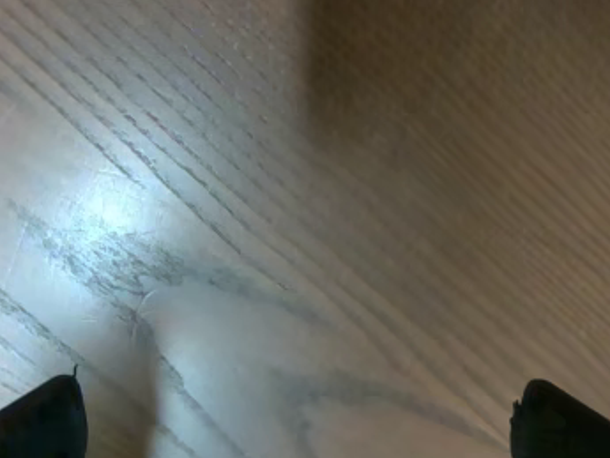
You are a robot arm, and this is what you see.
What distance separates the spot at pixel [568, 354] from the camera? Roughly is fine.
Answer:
about 25 cm
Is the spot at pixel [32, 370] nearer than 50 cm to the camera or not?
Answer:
yep
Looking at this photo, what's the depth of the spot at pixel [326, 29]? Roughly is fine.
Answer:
about 20 cm
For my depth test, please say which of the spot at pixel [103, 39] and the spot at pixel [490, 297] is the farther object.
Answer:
the spot at pixel [490, 297]
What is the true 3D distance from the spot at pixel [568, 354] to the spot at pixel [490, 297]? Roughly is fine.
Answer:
about 5 cm
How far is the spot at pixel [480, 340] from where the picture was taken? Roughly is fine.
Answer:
about 24 cm
